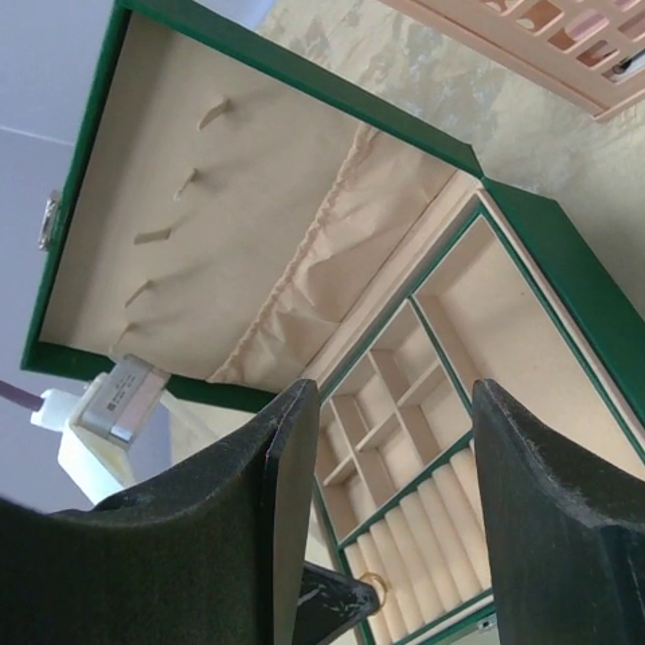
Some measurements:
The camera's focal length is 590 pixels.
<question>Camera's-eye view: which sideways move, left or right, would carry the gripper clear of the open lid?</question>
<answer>right</answer>
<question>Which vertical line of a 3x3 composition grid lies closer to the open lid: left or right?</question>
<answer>left</answer>
